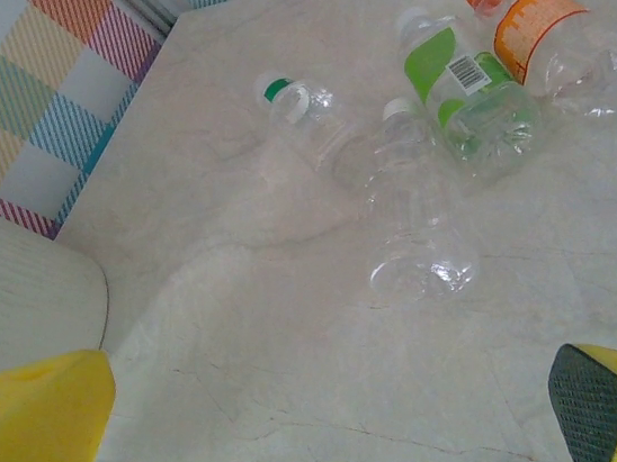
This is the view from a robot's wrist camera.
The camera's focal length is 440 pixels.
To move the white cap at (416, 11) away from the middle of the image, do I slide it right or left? right
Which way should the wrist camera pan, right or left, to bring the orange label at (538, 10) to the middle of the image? right
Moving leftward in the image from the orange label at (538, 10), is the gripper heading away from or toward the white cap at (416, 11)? toward
